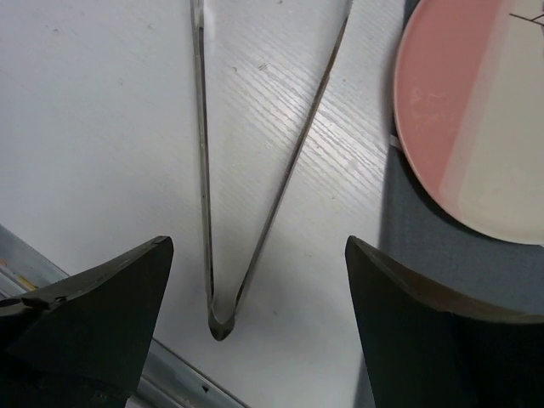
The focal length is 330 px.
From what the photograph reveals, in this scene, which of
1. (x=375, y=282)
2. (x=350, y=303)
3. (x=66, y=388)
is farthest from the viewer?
(x=350, y=303)

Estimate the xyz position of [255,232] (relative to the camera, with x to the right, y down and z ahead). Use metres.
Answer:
(-0.012, 0.017, 0.239)

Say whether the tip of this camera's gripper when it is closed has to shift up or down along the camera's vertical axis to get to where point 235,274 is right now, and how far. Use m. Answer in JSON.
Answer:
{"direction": "down", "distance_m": 0.031}

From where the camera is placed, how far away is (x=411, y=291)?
87 mm

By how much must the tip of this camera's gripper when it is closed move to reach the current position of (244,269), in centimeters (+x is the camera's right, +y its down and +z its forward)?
(-1.4, 2.7, 9.2)

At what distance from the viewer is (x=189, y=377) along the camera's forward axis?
248 millimetres

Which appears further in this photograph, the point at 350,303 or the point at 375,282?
the point at 350,303

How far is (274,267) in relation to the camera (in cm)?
24.2

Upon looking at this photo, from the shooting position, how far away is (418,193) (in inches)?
9.21

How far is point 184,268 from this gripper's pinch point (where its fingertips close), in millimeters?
111

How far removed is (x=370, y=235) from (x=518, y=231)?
0.104 metres

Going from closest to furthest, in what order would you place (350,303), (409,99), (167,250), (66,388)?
(66,388) < (167,250) < (409,99) < (350,303)

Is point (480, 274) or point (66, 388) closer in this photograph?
point (66, 388)

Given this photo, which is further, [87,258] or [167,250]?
[87,258]

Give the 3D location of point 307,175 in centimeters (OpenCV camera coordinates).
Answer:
(2.5, -2.4, 23.7)

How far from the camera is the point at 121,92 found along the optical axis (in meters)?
0.229

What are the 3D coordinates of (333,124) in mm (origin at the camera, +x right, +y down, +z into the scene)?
(43, -60, 234)

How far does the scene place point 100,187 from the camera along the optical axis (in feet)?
0.769

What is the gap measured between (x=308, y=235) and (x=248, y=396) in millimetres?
131

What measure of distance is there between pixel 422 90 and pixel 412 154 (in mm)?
44

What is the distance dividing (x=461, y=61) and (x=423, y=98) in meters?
0.036

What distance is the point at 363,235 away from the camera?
24.1 cm

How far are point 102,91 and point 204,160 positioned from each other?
0.085 metres

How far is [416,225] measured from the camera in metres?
0.236

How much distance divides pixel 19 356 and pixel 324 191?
20.0 centimetres

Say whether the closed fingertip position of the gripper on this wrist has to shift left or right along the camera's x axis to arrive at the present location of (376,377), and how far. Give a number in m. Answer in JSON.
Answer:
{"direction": "right", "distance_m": 0.041}

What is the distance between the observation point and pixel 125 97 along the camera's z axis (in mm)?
230
